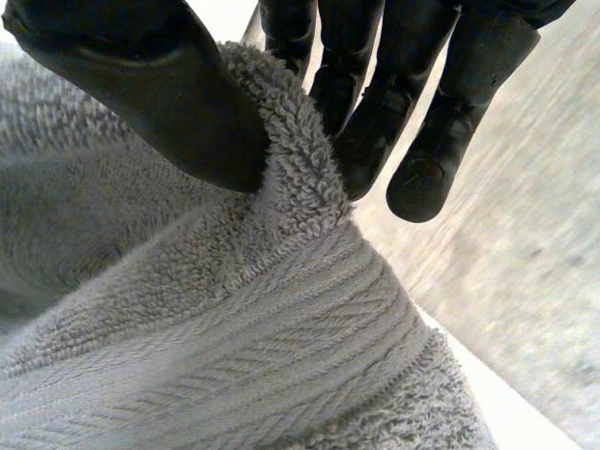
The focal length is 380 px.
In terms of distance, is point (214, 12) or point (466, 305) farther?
point (214, 12)

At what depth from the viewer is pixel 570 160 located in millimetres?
433

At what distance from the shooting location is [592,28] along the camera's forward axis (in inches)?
16.79

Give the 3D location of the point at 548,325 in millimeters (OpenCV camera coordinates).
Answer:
(287, 117, 439)

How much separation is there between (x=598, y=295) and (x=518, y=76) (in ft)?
0.896

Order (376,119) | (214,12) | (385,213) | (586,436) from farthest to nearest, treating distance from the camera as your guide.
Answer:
(214,12)
(385,213)
(586,436)
(376,119)

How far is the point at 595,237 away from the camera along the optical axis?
1.365ft

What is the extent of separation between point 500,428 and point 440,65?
1.492ft

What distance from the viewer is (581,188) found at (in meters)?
0.426

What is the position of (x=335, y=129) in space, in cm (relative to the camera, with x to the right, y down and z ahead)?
(1.3, -3.4, 13.8)

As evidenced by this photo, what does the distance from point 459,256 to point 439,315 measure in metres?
0.085

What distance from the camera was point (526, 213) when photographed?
1.506 ft

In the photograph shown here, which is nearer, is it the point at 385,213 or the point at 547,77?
the point at 547,77

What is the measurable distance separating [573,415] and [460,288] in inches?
6.94

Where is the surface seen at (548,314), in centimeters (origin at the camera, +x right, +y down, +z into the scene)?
(28.7, 10.3, 43.9)

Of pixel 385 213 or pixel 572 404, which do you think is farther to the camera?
pixel 385 213

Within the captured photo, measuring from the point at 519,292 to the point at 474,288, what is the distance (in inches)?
2.00

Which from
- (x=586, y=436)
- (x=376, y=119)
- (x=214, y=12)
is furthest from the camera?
(x=214, y=12)

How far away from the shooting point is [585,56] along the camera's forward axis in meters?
0.430

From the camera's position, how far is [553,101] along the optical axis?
44.7cm

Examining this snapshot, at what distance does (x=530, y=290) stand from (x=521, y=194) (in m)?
0.115

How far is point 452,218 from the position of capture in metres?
0.513

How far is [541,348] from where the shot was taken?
442 mm
